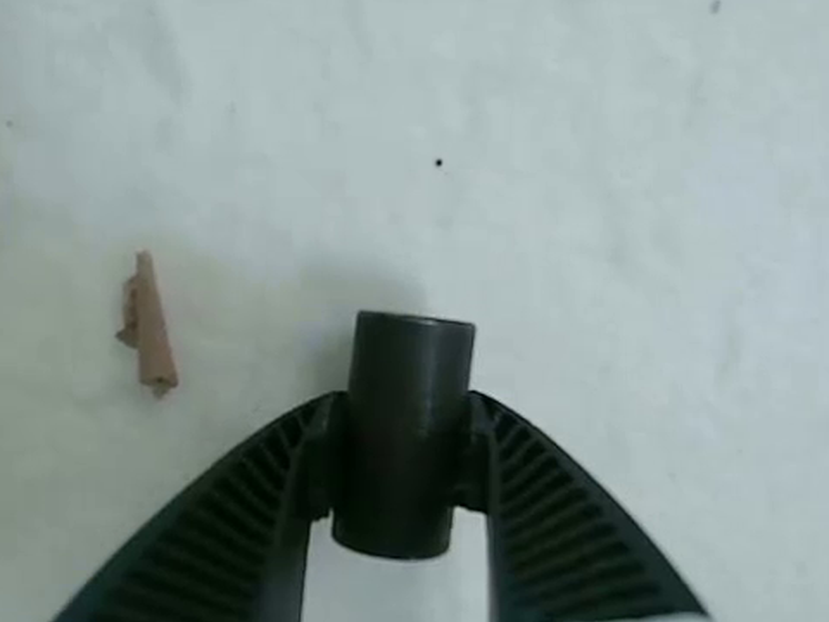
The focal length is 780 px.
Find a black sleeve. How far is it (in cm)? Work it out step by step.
Pixel: (405, 394)
Edge pixels: (387, 556), (419, 316)
Size in the image = sqrt((419 - 387)^2 + (556 - 316)^2) = 242 px
Actual size: about 3.6 cm
Distance = focal length * actual size / size in the image = 780 * 3.6 / 242 = 11.6 cm
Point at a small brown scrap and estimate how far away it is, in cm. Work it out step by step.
Pixel: (149, 327)
Edge pixels: (130, 277), (155, 395)
Size in the image = sqrt((155 - 130)^2 + (395 - 277)^2) = 121 px
Actual size: about 1.9 cm
Distance = focal length * actual size / size in the image = 780 * 1.9 / 121 = 12.2 cm
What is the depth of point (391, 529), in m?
0.116
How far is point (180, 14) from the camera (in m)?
0.117
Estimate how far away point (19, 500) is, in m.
0.125
